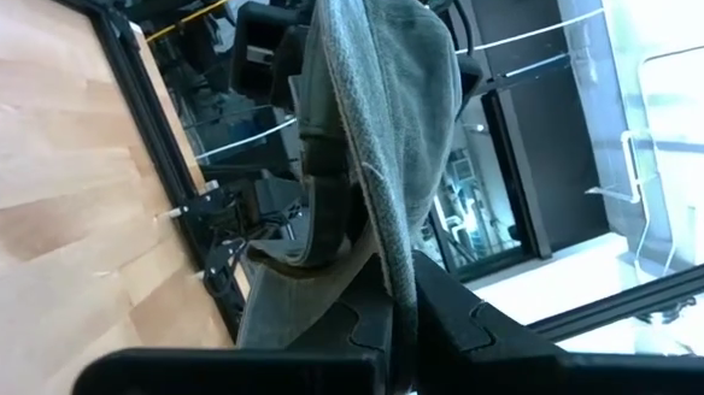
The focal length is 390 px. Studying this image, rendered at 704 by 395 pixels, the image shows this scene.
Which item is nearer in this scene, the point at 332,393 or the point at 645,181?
the point at 332,393

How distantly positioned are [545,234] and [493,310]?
4.051 metres

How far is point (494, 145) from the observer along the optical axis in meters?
3.803

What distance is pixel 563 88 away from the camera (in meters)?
3.621

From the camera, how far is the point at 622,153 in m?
3.440

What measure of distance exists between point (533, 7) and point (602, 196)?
186.1cm

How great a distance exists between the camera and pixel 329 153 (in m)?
0.107

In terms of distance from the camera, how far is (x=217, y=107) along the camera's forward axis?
337.3 centimetres

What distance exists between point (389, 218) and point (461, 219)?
3.957 meters

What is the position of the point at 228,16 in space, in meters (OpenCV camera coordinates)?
(-0.730, -1.070, 2.285)

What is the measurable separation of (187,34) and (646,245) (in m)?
4.213

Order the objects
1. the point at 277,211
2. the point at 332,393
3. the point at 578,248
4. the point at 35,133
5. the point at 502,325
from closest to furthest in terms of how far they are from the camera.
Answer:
the point at 332,393, the point at 502,325, the point at 35,133, the point at 277,211, the point at 578,248

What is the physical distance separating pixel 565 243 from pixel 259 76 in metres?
4.041

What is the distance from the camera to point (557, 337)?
695 millimetres

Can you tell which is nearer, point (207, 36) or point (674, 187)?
point (207, 36)

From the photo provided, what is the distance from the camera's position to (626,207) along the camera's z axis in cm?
355.2

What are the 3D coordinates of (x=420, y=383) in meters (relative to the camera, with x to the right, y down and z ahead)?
(0.012, 0.033, 0.069)

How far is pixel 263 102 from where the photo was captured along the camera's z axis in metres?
0.308

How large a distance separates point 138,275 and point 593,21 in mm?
3928

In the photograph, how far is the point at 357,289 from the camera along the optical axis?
7.8cm

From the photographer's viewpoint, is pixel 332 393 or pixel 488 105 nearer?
pixel 332 393

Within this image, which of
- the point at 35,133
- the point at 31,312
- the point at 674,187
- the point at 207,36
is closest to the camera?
the point at 31,312

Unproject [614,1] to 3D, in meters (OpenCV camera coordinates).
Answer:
(2.081, -1.556, 3.100)
